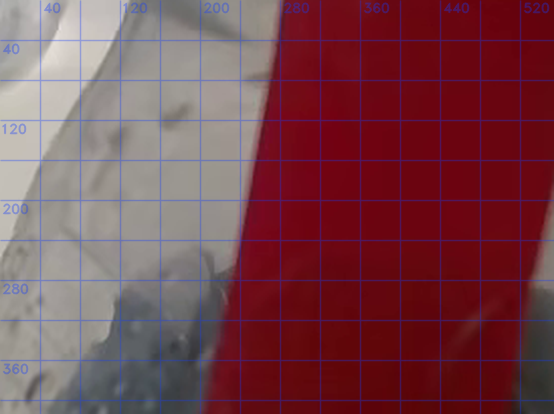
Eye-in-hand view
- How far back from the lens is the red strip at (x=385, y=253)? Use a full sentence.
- The estimated depth of the red strip at (x=385, y=253) from the camera is 8.7 cm.
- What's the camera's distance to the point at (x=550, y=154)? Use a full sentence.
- From where the picture was taken, the point at (x=550, y=154) is about 10.2 cm away.
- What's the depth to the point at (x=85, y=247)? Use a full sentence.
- Seen from the camera, the point at (x=85, y=247) lies at a depth of 11.5 cm.
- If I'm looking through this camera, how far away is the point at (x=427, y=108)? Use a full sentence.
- The picture puts the point at (x=427, y=108) at a depth of 9.1 cm.
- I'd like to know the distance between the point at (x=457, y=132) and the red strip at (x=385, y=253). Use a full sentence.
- The point at (x=457, y=132) and the red strip at (x=385, y=253) sit about 1.7 cm from each other.
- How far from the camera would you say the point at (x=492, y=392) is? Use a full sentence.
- The camera depth at the point at (x=492, y=392) is 8.5 cm.
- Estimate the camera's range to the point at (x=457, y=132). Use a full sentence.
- The z-distance from the camera to the point at (x=457, y=132) is 9.3 cm.
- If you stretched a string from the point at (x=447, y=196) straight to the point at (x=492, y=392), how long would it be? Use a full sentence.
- In the real scene, the point at (x=447, y=196) and the point at (x=492, y=392) are separated by 2.2 cm, point to point.
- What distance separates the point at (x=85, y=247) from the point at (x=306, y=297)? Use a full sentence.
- Between the point at (x=85, y=247) and the point at (x=306, y=297), the distance is 4.4 cm.
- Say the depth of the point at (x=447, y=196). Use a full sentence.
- From the lens, the point at (x=447, y=196) is about 9.2 cm away.
